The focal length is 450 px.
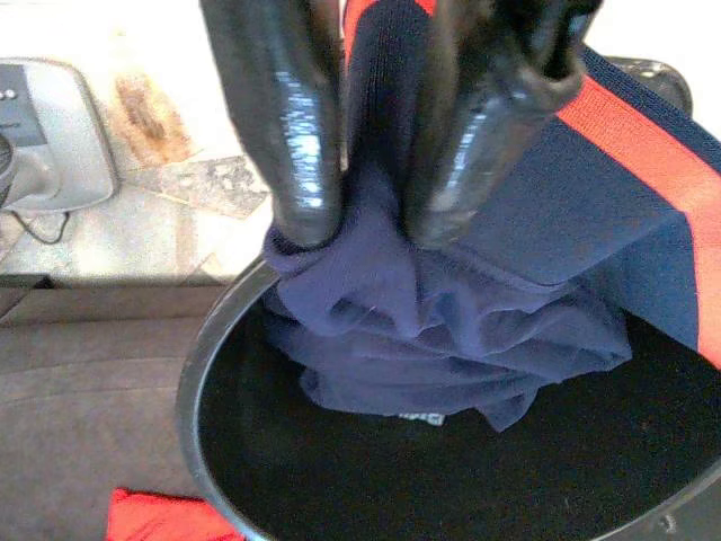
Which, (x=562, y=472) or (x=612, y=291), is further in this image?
(x=562, y=472)

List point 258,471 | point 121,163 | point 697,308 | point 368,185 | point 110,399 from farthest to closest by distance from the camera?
point 121,163 → point 110,399 → point 258,471 → point 697,308 → point 368,185

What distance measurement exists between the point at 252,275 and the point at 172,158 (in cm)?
74.1

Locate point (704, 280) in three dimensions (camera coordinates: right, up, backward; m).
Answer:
(0.117, -0.002, -0.152)

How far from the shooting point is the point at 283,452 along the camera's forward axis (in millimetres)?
266

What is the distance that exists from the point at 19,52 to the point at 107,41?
5.24 inches

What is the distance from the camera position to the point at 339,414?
303mm

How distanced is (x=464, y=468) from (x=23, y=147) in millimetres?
786

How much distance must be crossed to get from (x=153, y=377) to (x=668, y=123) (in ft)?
1.894

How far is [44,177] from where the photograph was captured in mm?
705

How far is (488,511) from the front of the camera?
28.8 cm

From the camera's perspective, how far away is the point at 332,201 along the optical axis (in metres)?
0.074

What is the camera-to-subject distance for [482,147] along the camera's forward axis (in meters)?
0.063

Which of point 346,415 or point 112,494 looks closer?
point 346,415

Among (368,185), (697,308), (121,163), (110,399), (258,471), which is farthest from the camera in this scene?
(121,163)

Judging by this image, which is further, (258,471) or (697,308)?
(258,471)

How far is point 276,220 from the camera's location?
8.1 centimetres

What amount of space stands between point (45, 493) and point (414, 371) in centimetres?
58.4

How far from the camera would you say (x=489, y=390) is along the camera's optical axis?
24.6 cm

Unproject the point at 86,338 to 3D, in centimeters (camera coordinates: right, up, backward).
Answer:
(-36.8, -8.7, -59.6)

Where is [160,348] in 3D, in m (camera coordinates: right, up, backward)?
(-0.266, -0.100, -0.592)

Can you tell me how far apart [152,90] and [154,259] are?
0.307 meters

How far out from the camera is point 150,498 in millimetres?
551
